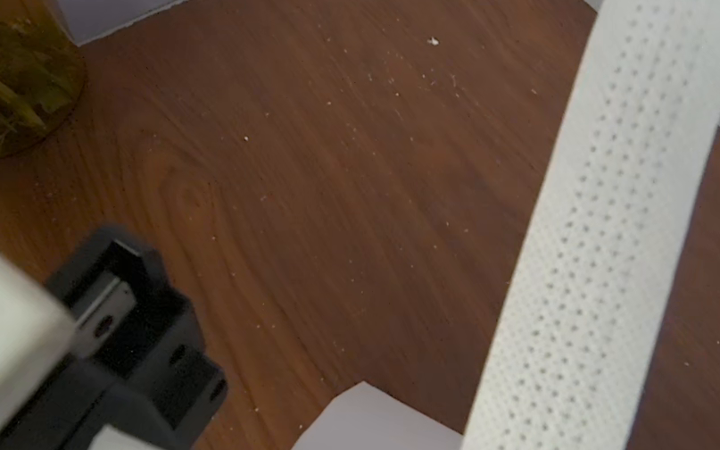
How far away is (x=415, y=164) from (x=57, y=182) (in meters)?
0.277

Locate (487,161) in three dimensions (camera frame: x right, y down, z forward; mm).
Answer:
(99, -42, 482)

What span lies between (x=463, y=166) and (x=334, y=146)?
102 mm

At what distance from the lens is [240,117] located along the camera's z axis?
51.1cm

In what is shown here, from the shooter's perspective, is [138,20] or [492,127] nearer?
[492,127]

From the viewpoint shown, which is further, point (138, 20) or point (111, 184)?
point (138, 20)

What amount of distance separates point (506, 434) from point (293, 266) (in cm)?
34.0

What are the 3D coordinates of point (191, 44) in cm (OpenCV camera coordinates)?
(-14.8, -14.3, 56.2)

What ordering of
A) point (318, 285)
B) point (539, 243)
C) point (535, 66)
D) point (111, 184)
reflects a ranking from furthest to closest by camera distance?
1. point (535, 66)
2. point (111, 184)
3. point (318, 285)
4. point (539, 243)

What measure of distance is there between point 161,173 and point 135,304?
13.47 inches

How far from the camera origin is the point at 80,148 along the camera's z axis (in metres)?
0.492

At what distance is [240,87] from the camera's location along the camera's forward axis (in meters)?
0.531

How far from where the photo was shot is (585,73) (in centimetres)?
10.9

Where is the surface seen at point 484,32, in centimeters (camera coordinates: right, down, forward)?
(10.9, -15.0, 56.4)

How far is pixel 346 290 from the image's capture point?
0.415 metres

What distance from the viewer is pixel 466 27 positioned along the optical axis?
0.568 metres

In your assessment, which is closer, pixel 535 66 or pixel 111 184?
pixel 111 184

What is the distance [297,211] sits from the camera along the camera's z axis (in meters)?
0.455

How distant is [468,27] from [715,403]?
35.3 cm

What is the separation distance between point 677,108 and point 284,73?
464 millimetres

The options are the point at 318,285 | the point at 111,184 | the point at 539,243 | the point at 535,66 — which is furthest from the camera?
the point at 535,66

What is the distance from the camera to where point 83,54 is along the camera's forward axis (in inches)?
21.90

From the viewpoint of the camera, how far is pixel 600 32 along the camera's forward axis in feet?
0.363
